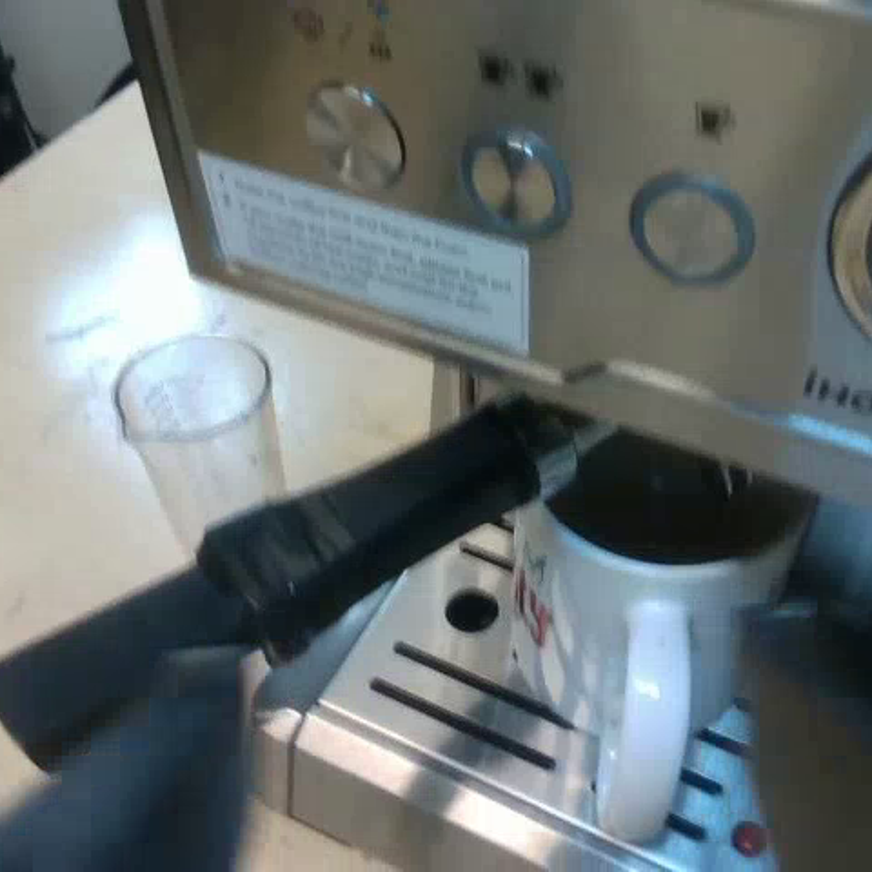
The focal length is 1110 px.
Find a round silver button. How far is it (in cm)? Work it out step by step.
Position in the image: (353, 131)
Edges: (318, 89), (394, 180)
Span in the image = sqrt((394 - 318)^2 + (180 - 89)^2) = 119 px
Physical span: about 1.9 cm
Depth = focal length * physical span / span in the image = 1110 * 1.9 / 119 = 17.7 cm
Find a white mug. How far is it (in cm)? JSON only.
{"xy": [624, 640], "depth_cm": 30.0}
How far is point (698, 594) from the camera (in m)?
0.28
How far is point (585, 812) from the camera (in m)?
0.33
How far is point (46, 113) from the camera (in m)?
1.26
